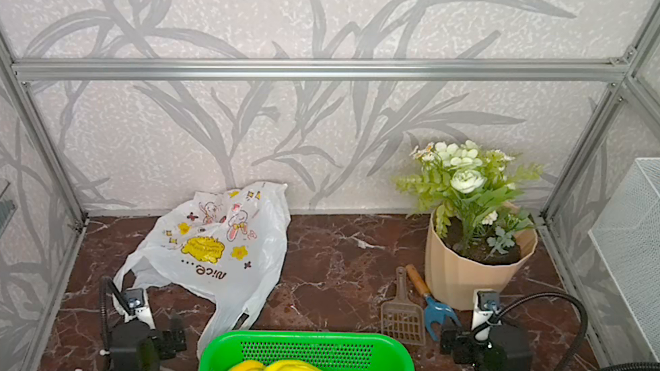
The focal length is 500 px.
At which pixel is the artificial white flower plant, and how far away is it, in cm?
(469, 188), 86.0 cm
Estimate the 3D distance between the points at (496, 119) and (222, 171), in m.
0.625
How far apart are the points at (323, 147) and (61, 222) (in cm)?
66.5
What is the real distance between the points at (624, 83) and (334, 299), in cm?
71.2
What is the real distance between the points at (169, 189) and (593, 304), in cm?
101.9
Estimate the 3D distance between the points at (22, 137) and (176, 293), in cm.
45.7
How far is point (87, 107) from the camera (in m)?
1.038
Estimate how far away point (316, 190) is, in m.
1.224
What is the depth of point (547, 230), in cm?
124.2
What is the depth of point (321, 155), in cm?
114.5
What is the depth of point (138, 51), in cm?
95.1
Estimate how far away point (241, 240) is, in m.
1.106
